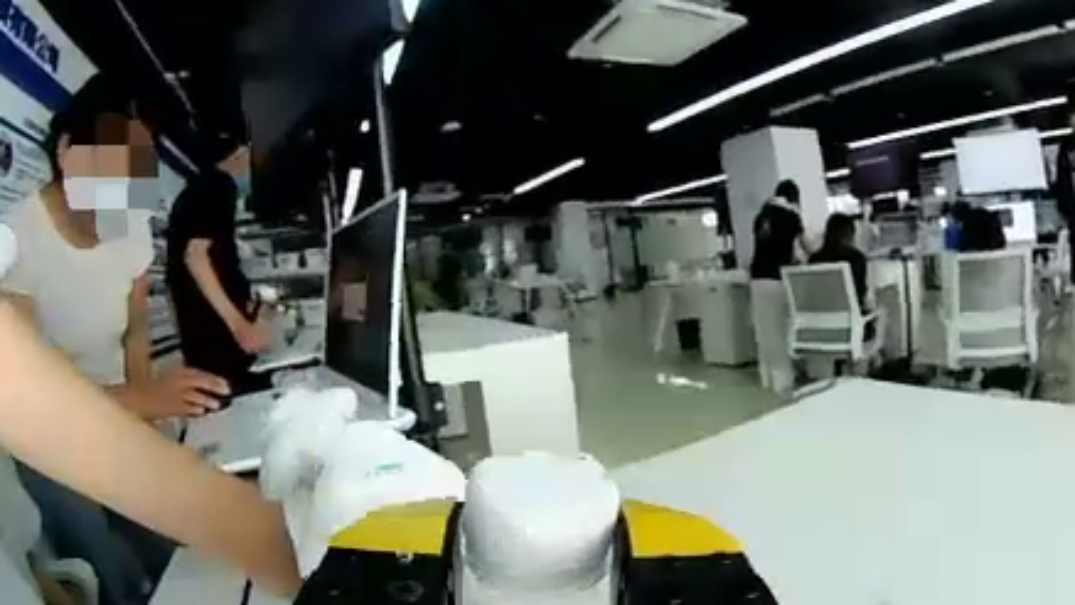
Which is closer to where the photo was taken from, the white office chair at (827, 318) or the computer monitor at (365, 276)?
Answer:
computer monitor
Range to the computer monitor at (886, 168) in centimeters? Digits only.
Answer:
277.2
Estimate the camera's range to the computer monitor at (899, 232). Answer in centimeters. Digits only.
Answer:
273.6
